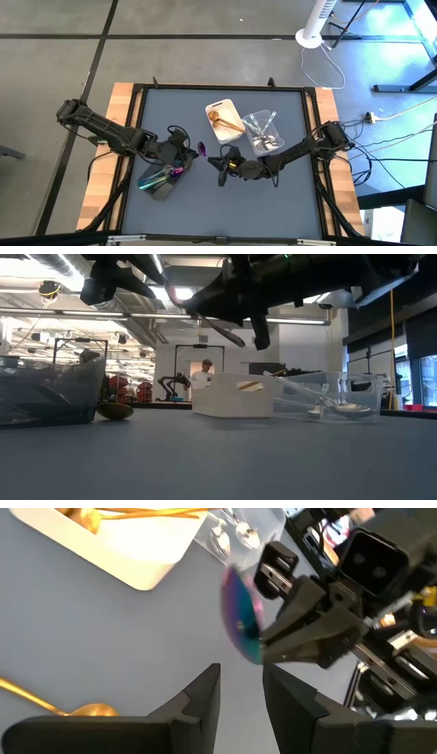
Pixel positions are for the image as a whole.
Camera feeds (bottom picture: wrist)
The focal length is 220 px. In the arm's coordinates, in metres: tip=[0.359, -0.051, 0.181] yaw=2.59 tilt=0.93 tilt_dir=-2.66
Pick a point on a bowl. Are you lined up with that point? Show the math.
Bowl: pixel (240, 610)
Going straight down, the gripper lands at: (138, 704)
Offset right in the picture ~ 0.002 m
Offset up in the picture ~ 0.035 m
Picture right, in the arm's axes = (cos(yaw), sin(yaw)) = (cos(2.59), sin(2.59)) = (-0.852, 0.524)
Picture up, in the arm's axes = (-sin(yaw), cos(yaw)) = (-0.524, -0.852)
Move = offset right * picture right + offset up * picture up = 0.002 * (-0.852, 0.524) + 0.035 * (-0.524, -0.852) = (-0.020, -0.029) m
Target = tip + move = (0.359, -0.051) + (-0.020, -0.029) = (0.339, -0.080) m
Length of the move = sqrt((-0.020)**2 + (-0.029)**2) = 0.035 m
Lined up (within 0.02 m)? 0.035 >= 0.02, so no
